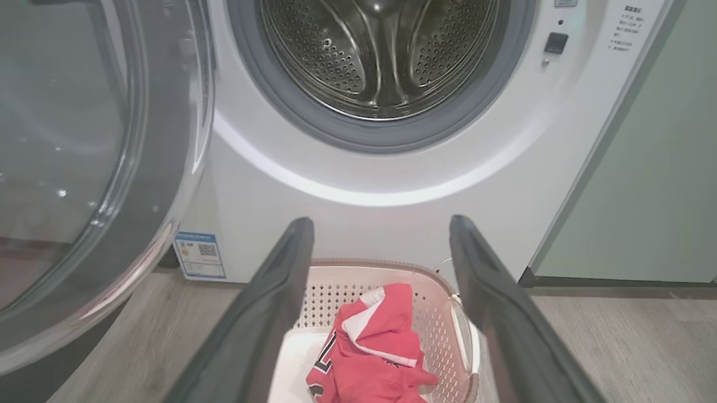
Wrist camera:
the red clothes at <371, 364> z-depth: 43 cm.
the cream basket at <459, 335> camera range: 47 cm.
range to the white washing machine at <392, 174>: 52 cm.
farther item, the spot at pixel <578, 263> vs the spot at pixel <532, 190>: The spot at pixel <578, 263>.
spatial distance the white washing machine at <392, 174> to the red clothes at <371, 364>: 27 cm.
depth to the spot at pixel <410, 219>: 54 cm.
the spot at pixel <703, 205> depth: 53 cm.
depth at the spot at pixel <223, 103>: 47 cm.
